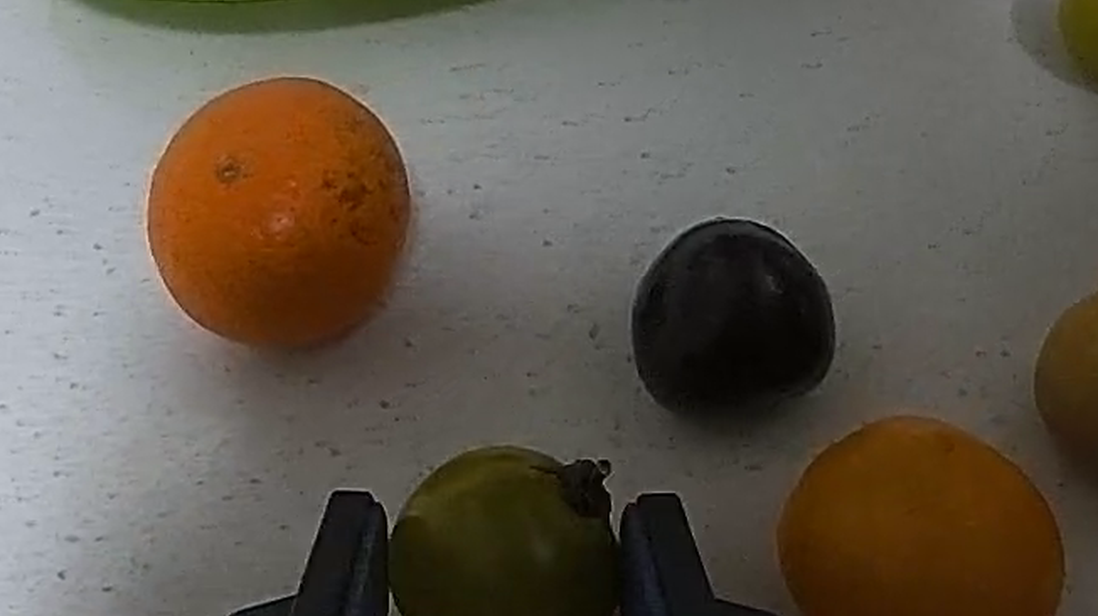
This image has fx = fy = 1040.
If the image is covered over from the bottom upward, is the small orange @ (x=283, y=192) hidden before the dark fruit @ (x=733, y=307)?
No
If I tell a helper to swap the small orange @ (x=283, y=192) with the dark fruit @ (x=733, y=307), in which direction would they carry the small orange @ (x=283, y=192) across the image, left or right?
Right
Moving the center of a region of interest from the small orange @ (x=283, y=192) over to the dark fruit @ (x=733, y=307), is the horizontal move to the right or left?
Right
